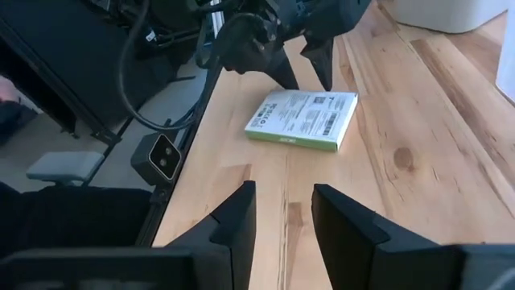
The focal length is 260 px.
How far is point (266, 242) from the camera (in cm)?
22.8
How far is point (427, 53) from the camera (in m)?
0.353
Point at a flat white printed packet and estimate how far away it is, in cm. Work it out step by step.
Location: (303, 118)
Edges: (258, 108), (349, 122)
Apparent span = sqrt((349 - 258)^2 + (122 - 108)^2) = 92 px
Physical span: about 11.8 cm
Distance = focal length * physical span / apparent span = 260 * 11.8 / 92 = 33.3 cm
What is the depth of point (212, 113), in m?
0.402
